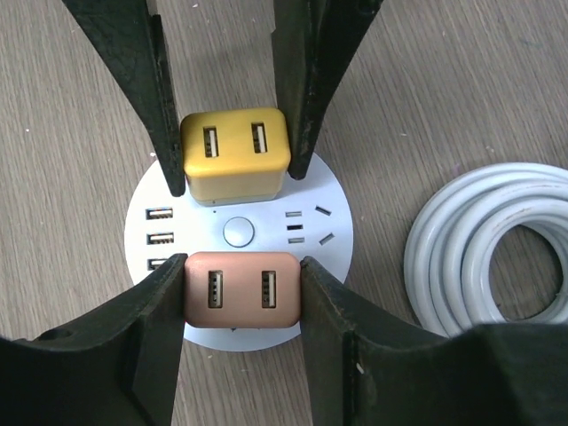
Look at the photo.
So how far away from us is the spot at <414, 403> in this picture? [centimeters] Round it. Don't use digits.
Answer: Five centimetres
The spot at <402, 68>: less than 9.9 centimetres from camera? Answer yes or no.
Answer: No
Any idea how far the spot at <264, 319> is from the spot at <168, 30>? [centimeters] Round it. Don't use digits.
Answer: Nineteen centimetres
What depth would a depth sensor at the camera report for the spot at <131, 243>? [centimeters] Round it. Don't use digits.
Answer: Eighteen centimetres
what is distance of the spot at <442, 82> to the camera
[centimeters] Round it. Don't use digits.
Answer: Twenty-three centimetres
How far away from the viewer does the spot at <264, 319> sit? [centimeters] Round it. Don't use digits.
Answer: Thirteen centimetres
